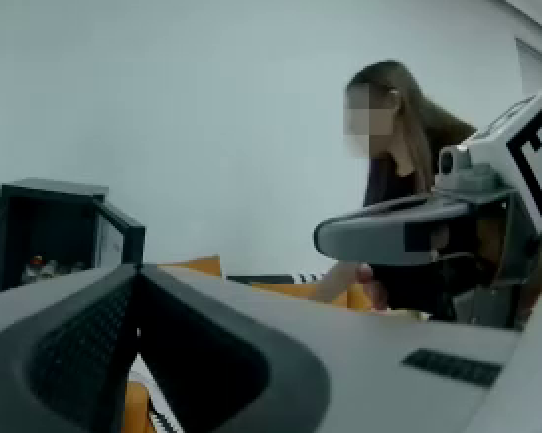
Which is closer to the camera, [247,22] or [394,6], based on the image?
[247,22]

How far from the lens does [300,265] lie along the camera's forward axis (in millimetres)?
1732

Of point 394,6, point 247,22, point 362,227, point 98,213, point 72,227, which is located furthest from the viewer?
point 394,6

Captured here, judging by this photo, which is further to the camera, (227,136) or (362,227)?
(227,136)

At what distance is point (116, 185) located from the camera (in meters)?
1.232

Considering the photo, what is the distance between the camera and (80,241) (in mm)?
1143

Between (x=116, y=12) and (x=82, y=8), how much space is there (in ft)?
0.572

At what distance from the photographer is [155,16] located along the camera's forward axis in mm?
1142

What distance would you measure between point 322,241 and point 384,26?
2015 millimetres

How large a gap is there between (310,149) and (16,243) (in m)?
1.440

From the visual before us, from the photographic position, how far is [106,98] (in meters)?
1.125

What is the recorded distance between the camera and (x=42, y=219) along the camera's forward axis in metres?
1.047

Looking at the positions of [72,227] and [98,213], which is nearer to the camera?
[98,213]

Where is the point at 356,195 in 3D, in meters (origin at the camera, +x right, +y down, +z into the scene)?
(0.472, -0.103, 1.805)

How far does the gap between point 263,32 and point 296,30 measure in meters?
0.205

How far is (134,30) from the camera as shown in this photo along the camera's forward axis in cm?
111.0

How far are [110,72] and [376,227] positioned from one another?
133.8 centimetres

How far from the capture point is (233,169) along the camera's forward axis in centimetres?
145.8

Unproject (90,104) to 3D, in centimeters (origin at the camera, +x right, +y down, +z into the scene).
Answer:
(-77.8, -48.0, 109.8)

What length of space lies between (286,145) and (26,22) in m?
1.456

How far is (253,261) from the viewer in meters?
1.603

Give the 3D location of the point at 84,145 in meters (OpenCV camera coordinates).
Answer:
(-0.806, -0.284, 1.129)

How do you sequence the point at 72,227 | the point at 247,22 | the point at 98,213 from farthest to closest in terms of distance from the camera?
the point at 247,22
the point at 72,227
the point at 98,213
